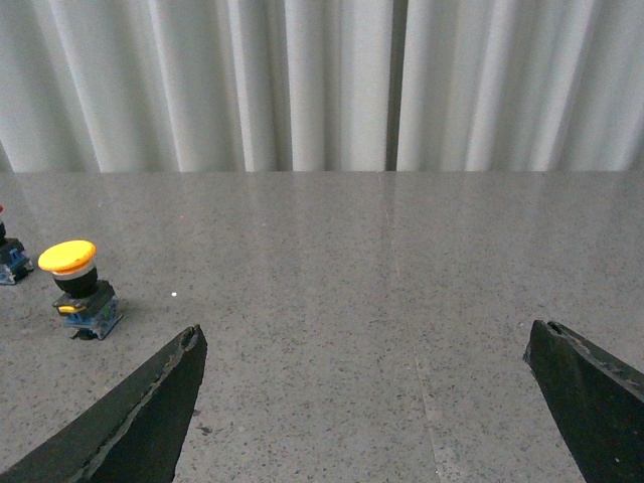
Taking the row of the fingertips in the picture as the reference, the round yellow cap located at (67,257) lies above it.
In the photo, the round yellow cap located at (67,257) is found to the left of the gripper.
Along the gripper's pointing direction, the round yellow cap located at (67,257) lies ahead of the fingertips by 0.180 m.
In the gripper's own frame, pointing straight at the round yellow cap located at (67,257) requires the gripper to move down.
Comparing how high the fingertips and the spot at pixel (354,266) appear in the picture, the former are lower.
